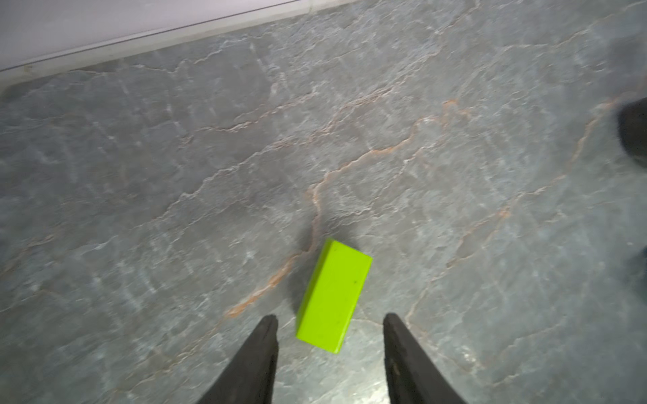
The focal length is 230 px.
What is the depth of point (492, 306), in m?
0.188
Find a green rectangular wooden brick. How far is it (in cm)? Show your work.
Pixel: (324, 314)
Edges: (308, 286), (356, 304)
Apparent size = sqrt((356 - 308)^2 + (304 - 286)^2) = 51 px
True size ≈ 3.3 cm
Distance from the camera = focal length * true size / apparent size = 230 * 3.3 / 51 = 14.9 cm
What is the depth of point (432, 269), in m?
0.184
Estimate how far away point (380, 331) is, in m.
0.175
